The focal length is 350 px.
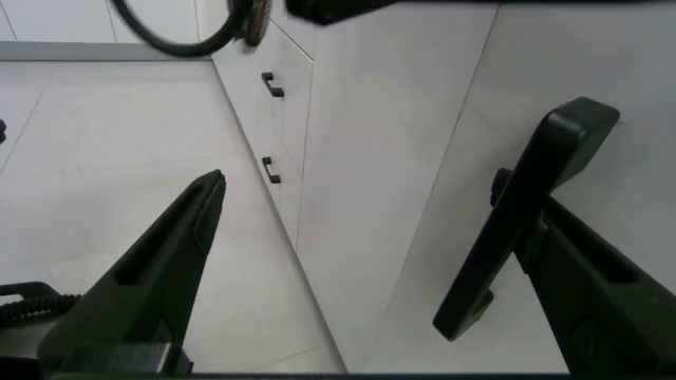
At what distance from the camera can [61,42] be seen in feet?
5.039

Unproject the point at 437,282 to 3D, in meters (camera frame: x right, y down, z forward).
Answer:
(0.095, 0.084, 0.310)

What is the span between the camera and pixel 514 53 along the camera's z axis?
8.32 inches

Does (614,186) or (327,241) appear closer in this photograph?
(614,186)

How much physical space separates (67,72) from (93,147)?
2.568 ft

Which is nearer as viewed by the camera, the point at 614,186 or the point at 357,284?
the point at 614,186

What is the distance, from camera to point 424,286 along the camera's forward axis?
13.02 inches

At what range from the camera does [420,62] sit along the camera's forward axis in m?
0.304

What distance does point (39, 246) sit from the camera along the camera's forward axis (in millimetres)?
849

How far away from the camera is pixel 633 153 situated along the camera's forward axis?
0.157m

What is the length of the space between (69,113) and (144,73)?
449mm

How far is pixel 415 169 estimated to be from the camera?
0.326m

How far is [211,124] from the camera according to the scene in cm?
134.2

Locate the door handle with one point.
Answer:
(525, 216)

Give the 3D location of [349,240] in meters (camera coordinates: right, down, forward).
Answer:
(0.024, 0.073, 0.503)

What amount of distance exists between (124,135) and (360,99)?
116.4 cm

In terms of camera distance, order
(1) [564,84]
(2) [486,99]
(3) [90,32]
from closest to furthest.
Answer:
1. (1) [564,84]
2. (2) [486,99]
3. (3) [90,32]

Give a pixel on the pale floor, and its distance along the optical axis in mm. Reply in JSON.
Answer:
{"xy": [94, 157], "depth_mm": 1146}

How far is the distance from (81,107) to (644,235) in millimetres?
1774
